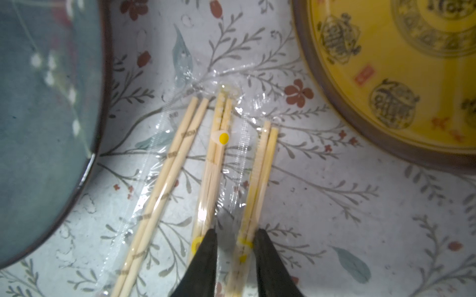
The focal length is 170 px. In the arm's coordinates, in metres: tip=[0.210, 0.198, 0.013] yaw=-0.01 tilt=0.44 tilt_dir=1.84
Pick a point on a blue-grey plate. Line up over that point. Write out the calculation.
Blue-grey plate: at (55, 42)
Where the gripper would land: (237, 236)
Gap right in the image ≈ -0.100 m
Gap up in the image ≈ 0.102 m
Image right, in the arm's axes = (cos(yaw), sin(yaw)) = (cos(-0.01), sin(-0.01)) = (1.000, -0.010)
Image up, in the arm's axes = (-sin(yaw), cos(yaw)) = (0.010, 1.000)
Move = gap right * image right + gap up * image up = -0.100 * (1.000, -0.010) + 0.102 * (0.010, 1.000) = (-0.099, 0.103) m
Goal = tip + move = (0.210, 0.198) + (-0.099, 0.103) = (0.111, 0.301) m
Length of the move = sqrt((-0.099)^2 + 0.103^2) = 0.143 m
Lined up before moving (within 0.02 m)? 0.143 >= 0.02, so no
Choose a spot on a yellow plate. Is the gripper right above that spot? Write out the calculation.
Yellow plate: at (390, 56)
Where the gripper would land: (237, 236)
Gap right in the image ≈ 0.075 m
Gap up in the image ≈ 0.093 m
Image right, in the arm's axes = (cos(yaw), sin(yaw)) = (cos(-0.01), sin(-0.01)) = (1.000, -0.010)
Image up, in the arm's axes = (-sin(yaw), cos(yaw)) = (0.010, 1.000)
Move = gap right * image right + gap up * image up = 0.075 * (1.000, -0.010) + 0.093 * (0.010, 1.000) = (0.076, 0.092) m
Goal = tip + move = (0.210, 0.198) + (0.076, 0.092) = (0.286, 0.290) m
Length of the move = sqrt(0.076^2 + 0.092^2) = 0.119 m
Lined up (within 0.02 m)? 0.119 >= 0.02, so no
